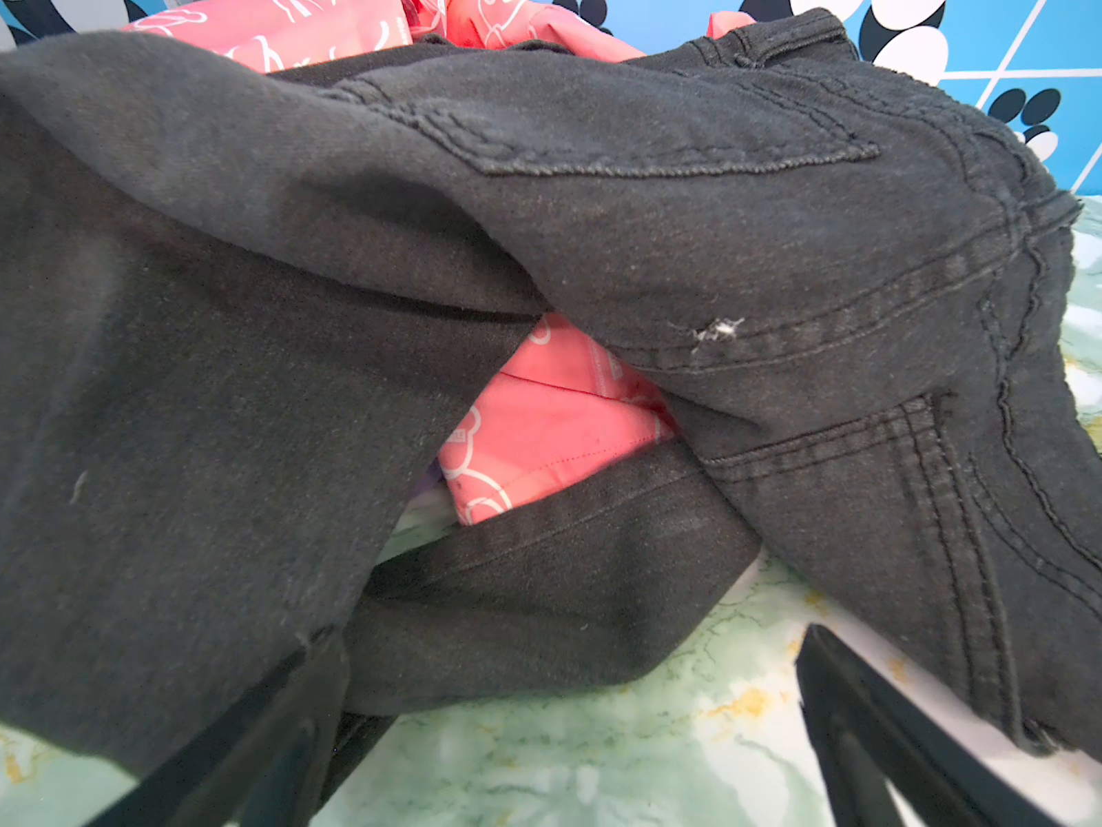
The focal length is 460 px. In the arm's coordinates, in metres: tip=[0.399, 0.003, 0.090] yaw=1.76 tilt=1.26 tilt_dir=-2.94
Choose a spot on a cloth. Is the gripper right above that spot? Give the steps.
Cloth: at (147, 325)
Going straight down, the gripper lands at: (565, 748)
Gap right in the image ~ -0.092 m
Gap up in the image ~ 0.054 m
Image right, in the arm's axes = (cos(yaw), sin(yaw)) = (cos(1.76), sin(1.76)) = (-0.188, 0.982)
Image up, in the arm's axes = (-sin(yaw), cos(yaw)) = (-0.982, -0.188)
Move = gap right * image right + gap up * image up = -0.092 * (-0.188, 0.982) + 0.054 * (-0.982, -0.188) = (-0.036, -0.100) m
Target = tip + move = (0.399, 0.003) + (-0.036, -0.100) = (0.363, -0.097) m
Distance to move = sqrt((-0.036)**2 + (-0.100)**2) = 0.106 m
Lined up (within 0.02 m)? 0.106 >= 0.02, so no
